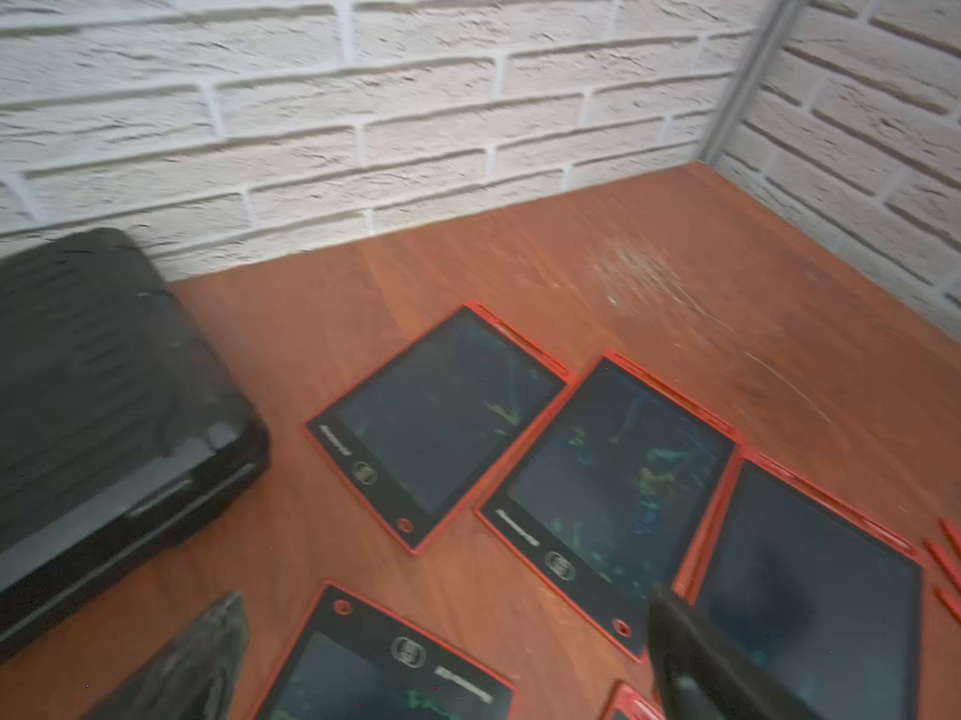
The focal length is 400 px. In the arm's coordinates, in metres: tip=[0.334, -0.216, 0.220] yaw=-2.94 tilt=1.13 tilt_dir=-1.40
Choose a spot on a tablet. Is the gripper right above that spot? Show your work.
Tablet: pixel (412, 436)
Going straight down, the gripper lands at: (431, 666)
Offset right in the picture: about -0.021 m
Offset up in the picture: about 0.152 m
Picture right, in the arm's axes = (cos(yaw), sin(yaw)) = (cos(-2.94), sin(-2.94)) = (-0.980, -0.200)
Picture up, in the arm's axes = (-sin(yaw), cos(yaw)) = (0.200, -0.980)
Move = offset right * picture right + offset up * picture up = -0.021 * (-0.980, -0.200) + 0.152 * (0.200, -0.980) = (0.051, -0.145) m
Goal = tip + move = (0.334, -0.216) + (0.051, -0.145) = (0.385, -0.361) m
Length of the move = sqrt(0.051^2 + (-0.145)^2) = 0.154 m
Lined up (within 0.02 m)? 0.154 >= 0.02, so no
